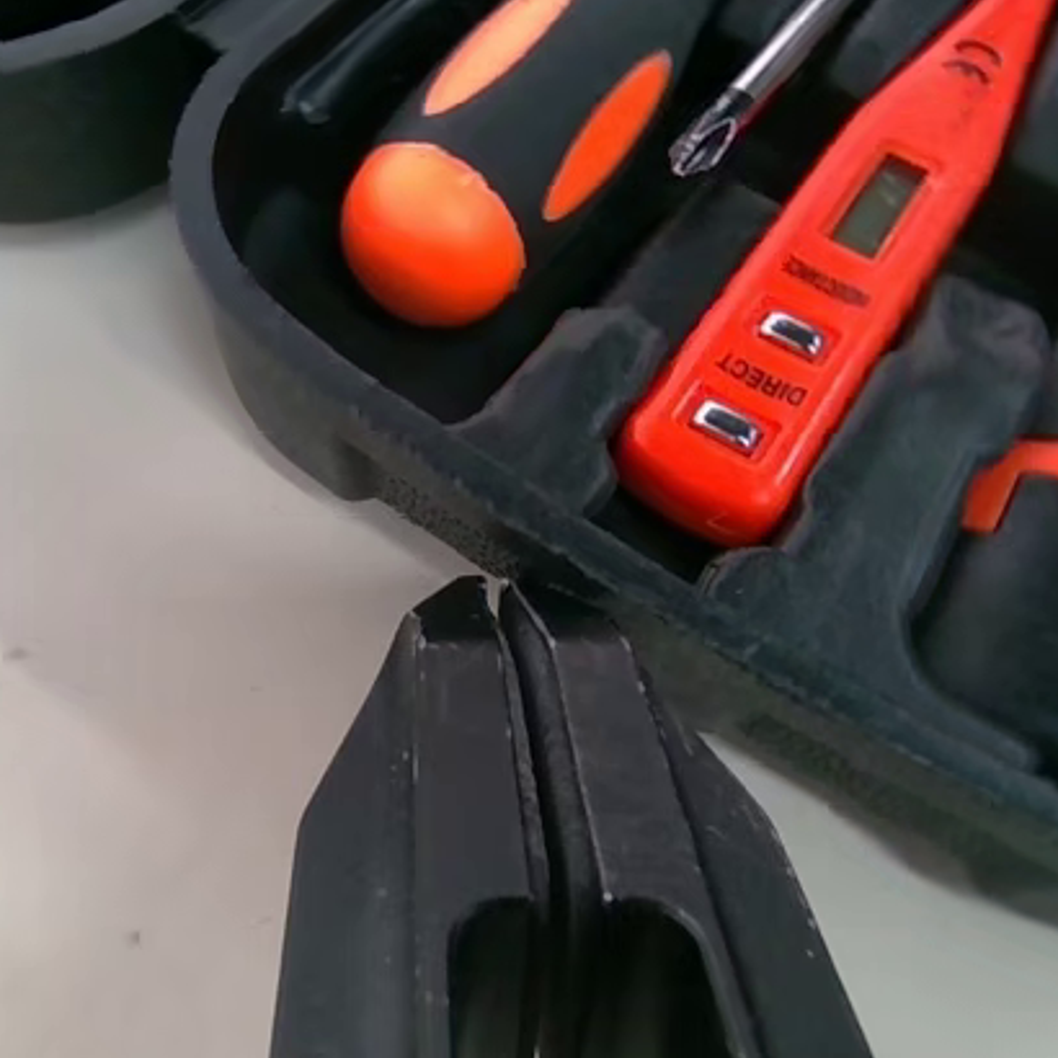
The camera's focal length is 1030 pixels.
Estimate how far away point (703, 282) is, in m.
0.113
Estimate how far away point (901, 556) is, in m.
0.093
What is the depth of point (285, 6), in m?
0.109
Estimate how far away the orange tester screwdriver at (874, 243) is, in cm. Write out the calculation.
Real size ≈ 1.7 cm
Opposite edges: (794, 194), (928, 277)
Size in pixels = √((928 − 794)² + (277 − 194)²) = 158 px
Distance from the camera = focal length × real size ÷ size in pixels = 1030 × 1.7 ÷ 158 = 11.1 cm
